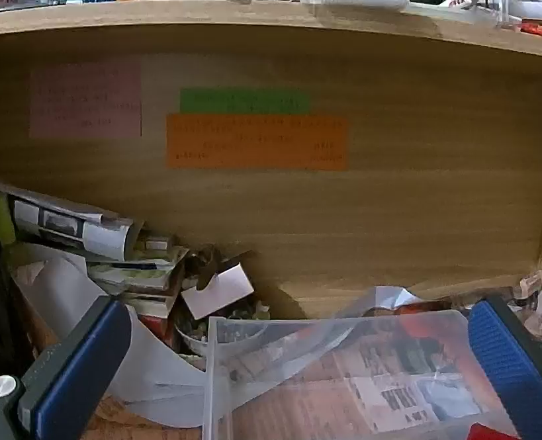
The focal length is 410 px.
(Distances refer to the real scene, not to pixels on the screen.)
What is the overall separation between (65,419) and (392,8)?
0.799ft

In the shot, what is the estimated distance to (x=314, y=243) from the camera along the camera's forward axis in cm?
49.4

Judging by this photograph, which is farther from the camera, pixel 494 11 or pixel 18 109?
pixel 18 109

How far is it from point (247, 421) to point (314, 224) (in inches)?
9.56

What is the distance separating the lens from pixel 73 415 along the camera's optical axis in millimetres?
74

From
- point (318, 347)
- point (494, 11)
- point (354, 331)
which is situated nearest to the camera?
point (494, 11)

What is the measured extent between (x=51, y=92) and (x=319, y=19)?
0.349m

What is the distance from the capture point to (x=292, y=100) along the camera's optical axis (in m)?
0.439

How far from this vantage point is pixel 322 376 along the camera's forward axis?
405 millimetres

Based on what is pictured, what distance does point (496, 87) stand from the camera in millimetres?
444

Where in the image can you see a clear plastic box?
(333, 392)

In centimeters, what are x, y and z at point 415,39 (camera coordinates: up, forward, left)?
(11.8, 23.6, -9.4)

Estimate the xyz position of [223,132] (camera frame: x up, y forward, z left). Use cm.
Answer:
(9.7, 44.5, 5.4)

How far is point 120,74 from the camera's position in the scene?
0.414 metres

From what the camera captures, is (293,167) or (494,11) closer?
(494,11)

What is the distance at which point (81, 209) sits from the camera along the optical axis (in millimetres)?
342

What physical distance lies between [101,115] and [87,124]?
0.021 m

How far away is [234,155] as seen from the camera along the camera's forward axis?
0.455 metres
